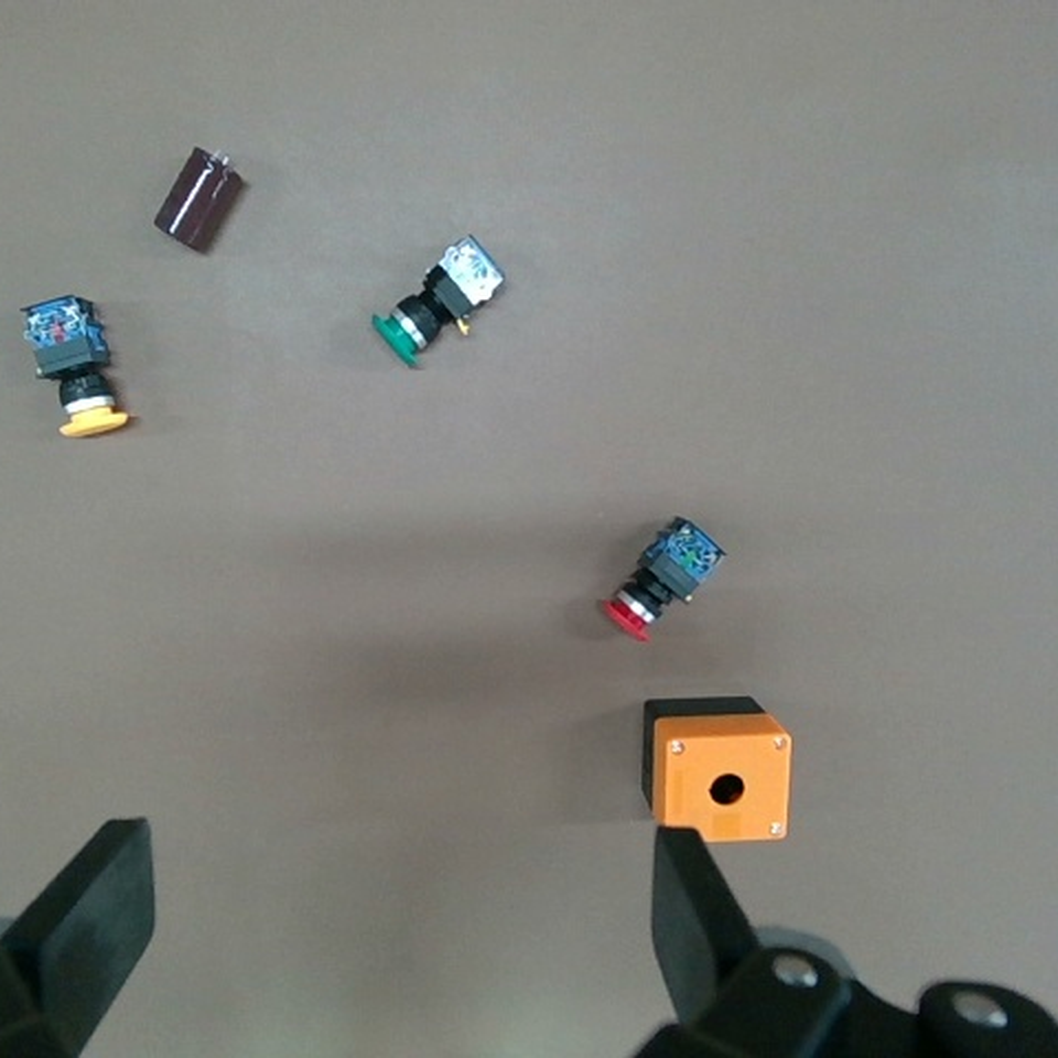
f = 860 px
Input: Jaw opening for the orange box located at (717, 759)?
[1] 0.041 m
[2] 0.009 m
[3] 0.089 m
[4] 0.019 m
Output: 3
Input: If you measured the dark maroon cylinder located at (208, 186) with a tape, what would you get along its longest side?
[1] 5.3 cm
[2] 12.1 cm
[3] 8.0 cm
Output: 1
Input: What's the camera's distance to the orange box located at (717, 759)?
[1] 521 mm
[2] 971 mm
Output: 1
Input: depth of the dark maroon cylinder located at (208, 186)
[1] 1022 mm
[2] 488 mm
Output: 2
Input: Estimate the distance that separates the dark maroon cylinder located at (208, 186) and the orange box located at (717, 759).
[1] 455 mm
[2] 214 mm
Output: 1
